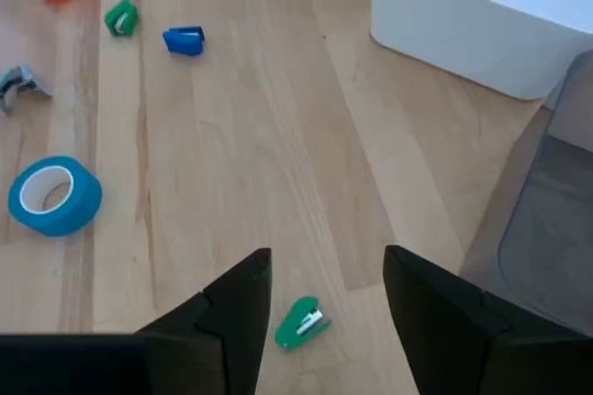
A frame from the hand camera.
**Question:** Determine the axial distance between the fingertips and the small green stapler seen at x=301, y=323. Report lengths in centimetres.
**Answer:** 9.9 cm

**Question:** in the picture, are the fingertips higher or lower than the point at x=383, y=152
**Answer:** lower

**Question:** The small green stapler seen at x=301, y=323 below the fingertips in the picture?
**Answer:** yes

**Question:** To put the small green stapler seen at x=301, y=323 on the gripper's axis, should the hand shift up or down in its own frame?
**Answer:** down

